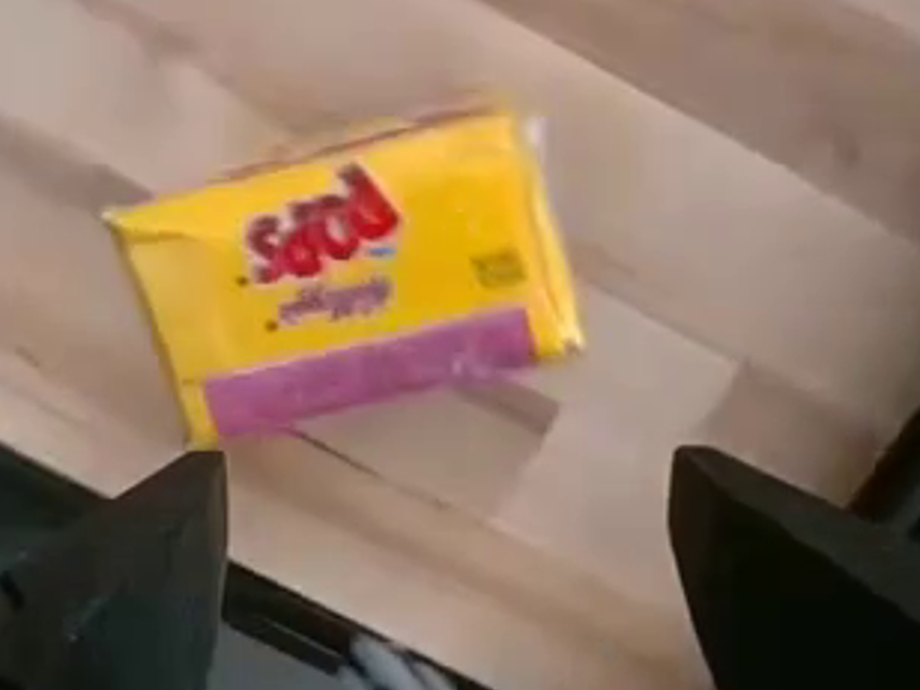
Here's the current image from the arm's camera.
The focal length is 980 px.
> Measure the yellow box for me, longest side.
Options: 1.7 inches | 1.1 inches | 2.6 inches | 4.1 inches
2.6 inches
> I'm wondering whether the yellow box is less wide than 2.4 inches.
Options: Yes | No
Yes
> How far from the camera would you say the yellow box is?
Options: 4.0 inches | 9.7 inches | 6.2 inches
6.2 inches
